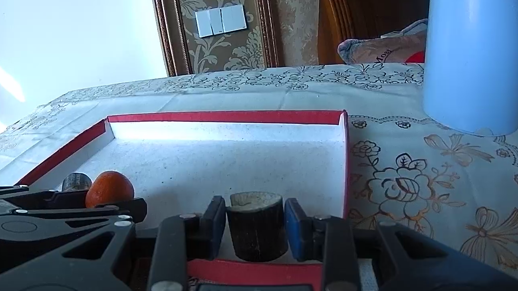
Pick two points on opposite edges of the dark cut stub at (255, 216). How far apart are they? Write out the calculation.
Physical span ≈ 3.5 cm
Opposite edges: (253, 191), (260, 262)
Span in pixels = √((260 − 253)² + (262 − 191)²) = 71 px
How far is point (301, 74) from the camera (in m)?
0.550
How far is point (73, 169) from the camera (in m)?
0.320
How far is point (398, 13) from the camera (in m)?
1.256
